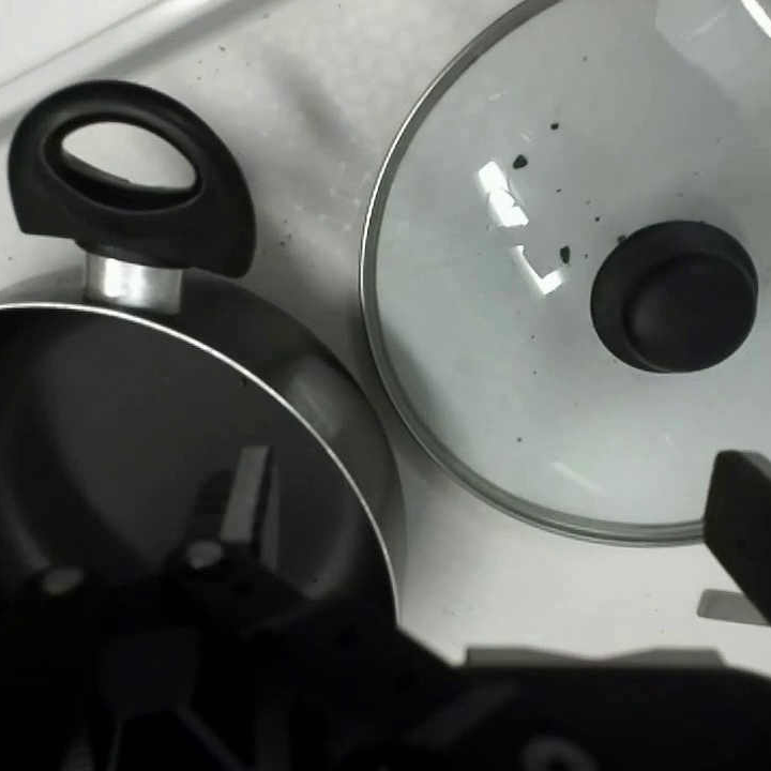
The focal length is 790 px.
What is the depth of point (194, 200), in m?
0.246
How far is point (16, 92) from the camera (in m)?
0.337
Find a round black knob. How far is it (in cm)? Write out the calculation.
Location: (676, 285)
Opposite edges: (674, 222), (674, 372)
Span in pixels = 372 - 222 = 150 px
True span ≈ 5.6 cm
Distance from the camera = focal length · true span / span in pixels = 790 · 5.6 / 150 = 29.5 cm
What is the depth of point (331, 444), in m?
0.274
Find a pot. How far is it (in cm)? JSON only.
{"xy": [33, 437], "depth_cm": 41.4}
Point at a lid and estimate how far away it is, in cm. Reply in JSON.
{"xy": [690, 233], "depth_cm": 28.7}
